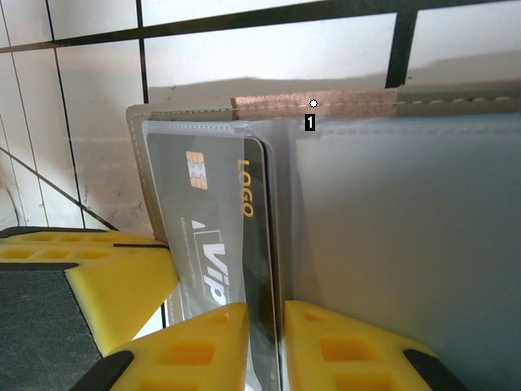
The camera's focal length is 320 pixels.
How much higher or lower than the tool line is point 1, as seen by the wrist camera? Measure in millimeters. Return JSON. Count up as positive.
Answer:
{"up_mm": 58}
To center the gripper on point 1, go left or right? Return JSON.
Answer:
{"answer": "right"}
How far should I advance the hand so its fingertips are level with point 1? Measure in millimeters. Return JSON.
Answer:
{"answer_mm": 11}
